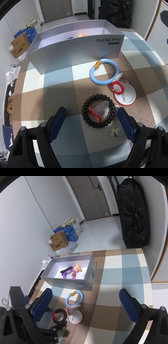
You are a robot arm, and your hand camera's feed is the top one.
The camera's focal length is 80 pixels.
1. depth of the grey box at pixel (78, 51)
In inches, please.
Approx. 5.2 in.
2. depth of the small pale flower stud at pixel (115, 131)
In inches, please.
Approx. 3.6 in.
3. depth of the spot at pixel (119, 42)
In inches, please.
Approx. 4.9 in.
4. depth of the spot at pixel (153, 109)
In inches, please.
Approx. 3.9 in.
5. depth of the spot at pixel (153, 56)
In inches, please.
Approx. 6.4 in.
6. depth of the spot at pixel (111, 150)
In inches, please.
Approx. 3.2 in.
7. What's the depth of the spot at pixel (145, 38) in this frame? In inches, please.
Approx. 11.3 in.
